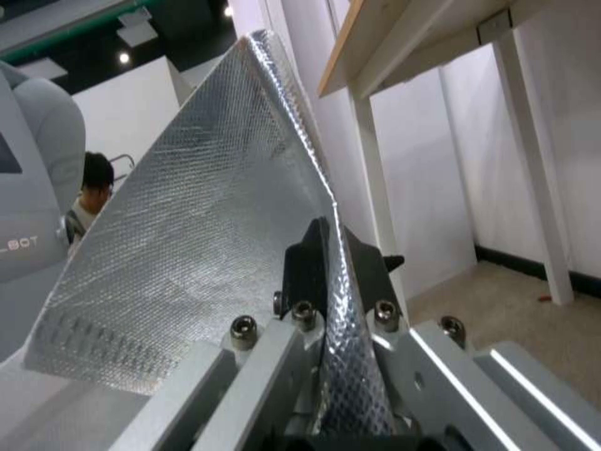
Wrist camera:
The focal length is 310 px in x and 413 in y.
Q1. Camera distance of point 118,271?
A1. approx. 6.2 in

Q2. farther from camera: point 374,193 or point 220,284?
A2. point 374,193

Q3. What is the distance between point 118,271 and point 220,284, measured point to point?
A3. approx. 2.1 in

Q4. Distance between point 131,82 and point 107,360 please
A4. approx. 131.2 in

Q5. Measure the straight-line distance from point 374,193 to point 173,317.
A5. approx. 30.0 in

